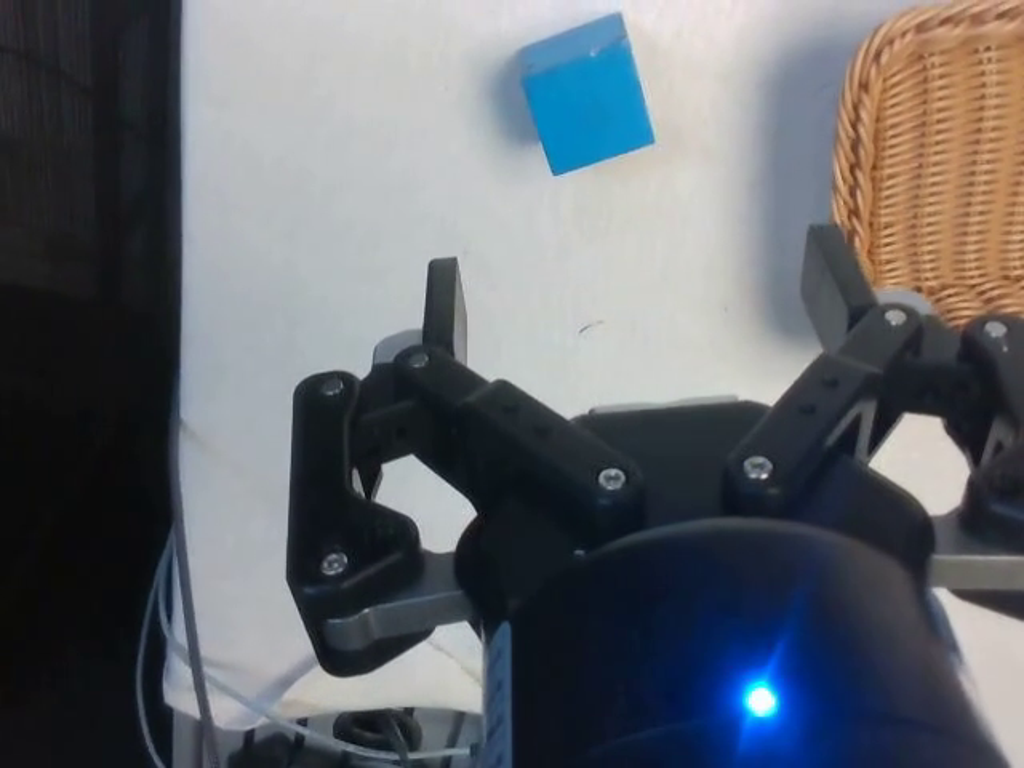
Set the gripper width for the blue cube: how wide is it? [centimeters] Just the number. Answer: 5.0
